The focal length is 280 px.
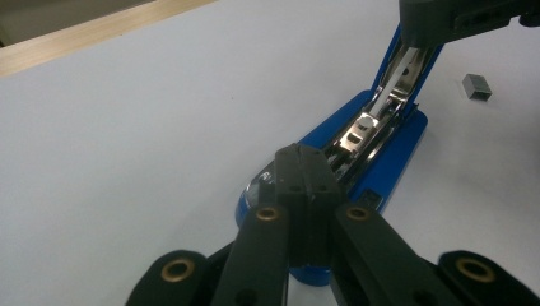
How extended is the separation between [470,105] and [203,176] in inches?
7.92

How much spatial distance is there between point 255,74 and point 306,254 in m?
0.171

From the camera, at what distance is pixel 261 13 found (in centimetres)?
29.7

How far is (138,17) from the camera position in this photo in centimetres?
32.9

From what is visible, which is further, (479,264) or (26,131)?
(26,131)

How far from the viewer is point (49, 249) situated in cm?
12.2

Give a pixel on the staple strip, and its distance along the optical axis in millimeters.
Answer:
[476, 87], 208 millimeters

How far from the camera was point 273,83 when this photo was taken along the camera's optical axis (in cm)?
21.2

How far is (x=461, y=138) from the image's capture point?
181 millimetres

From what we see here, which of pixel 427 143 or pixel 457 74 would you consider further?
pixel 457 74

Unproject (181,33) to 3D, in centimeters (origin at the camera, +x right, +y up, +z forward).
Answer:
(-8.3, 11.2, 25.9)

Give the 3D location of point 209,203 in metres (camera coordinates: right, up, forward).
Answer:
(-0.031, -0.025, 0.141)

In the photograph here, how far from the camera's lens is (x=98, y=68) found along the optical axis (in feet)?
0.707

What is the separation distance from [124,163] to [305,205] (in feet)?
0.398

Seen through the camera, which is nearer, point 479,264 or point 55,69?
point 479,264

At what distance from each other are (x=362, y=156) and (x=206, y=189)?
0.264ft

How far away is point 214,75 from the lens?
0.215 metres

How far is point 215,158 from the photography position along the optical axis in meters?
0.161
